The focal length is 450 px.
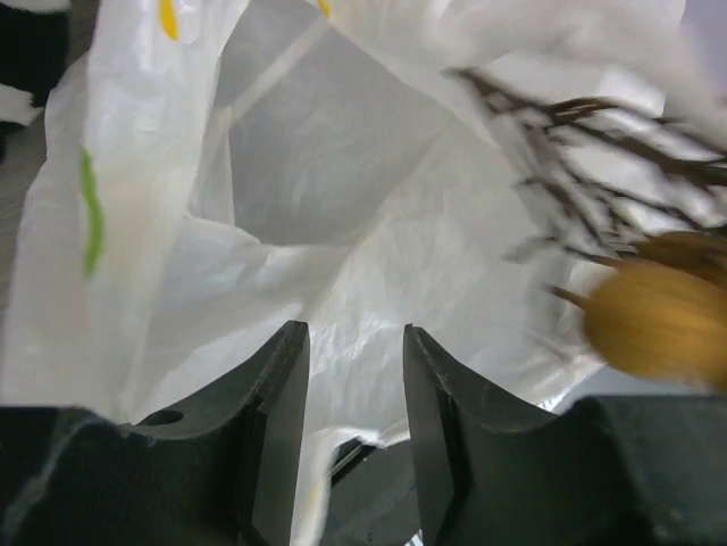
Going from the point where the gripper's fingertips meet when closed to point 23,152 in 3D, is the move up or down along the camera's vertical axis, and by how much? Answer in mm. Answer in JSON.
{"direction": "up", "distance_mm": 96}

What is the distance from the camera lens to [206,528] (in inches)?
2.33

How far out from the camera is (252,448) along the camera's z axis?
72mm

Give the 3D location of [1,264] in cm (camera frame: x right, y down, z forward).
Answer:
(-22.6, -0.7, 27.5)

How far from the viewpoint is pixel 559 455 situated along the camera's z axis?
4.1 cm

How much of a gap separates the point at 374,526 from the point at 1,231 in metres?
0.375

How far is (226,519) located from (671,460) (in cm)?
5.9

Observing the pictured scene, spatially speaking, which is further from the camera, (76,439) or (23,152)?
(23,152)

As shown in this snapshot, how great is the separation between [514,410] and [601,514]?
4.1cm

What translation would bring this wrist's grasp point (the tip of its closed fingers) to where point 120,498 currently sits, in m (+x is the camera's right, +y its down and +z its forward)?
(-0.018, 0.002, -0.110)

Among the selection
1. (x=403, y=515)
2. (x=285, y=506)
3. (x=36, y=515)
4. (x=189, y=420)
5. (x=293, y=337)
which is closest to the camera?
(x=36, y=515)

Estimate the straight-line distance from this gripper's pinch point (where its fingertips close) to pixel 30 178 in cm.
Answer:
26.2

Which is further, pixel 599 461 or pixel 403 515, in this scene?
pixel 403 515

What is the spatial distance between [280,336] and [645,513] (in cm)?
10.9

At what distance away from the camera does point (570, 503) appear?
0.039 metres

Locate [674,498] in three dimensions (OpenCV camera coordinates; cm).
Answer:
(2.1, 1.5, 3.0)

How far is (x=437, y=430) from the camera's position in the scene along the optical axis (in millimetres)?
83

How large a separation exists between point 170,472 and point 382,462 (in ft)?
1.315

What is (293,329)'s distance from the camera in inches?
5.37

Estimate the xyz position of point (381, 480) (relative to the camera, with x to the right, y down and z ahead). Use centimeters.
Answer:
(1.5, 19.1, 41.5)

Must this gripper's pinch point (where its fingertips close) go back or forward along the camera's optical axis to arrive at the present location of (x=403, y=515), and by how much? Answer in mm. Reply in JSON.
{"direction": "forward", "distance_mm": 278}

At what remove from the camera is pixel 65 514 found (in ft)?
0.107

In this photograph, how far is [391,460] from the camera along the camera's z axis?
422 mm

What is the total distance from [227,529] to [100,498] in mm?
37

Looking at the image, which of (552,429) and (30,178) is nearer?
(552,429)

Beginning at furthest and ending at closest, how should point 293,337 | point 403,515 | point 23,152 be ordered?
point 403,515
point 23,152
point 293,337

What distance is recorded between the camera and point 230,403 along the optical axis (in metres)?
0.081
